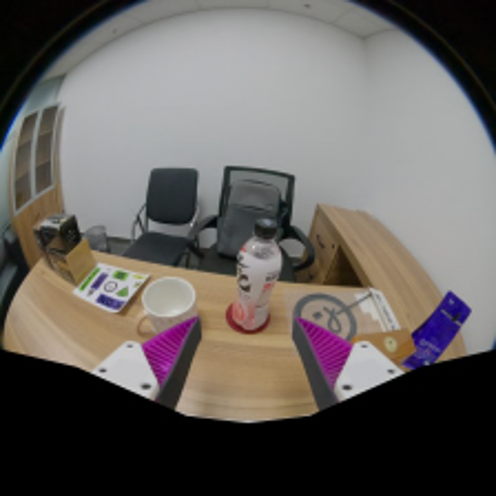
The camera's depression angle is 32°.
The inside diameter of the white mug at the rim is 3.3 inches.
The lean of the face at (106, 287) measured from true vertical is 89°.
